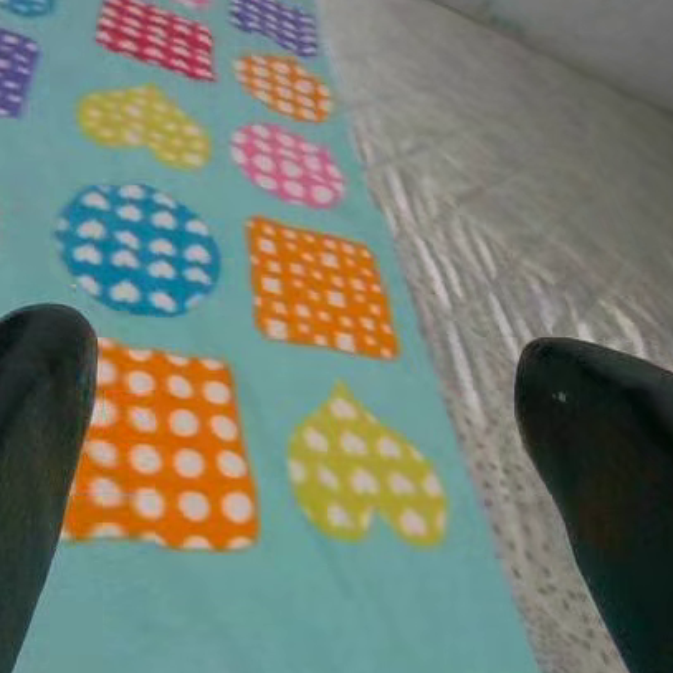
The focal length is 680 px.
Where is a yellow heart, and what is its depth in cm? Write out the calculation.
Pixel: (354, 468)
Edges: (297, 427), (432, 544)
Apparent size = sqrt((432 - 297)**2 + (544 - 427)**2) = 179 px
Real size ~ 11.9 cm
Distance from the camera = focal length * real size / apparent size = 680 * 11.9 / 179 = 45.2 cm
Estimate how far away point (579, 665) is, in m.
0.448
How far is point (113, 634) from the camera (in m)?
0.333
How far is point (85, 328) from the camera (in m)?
0.099
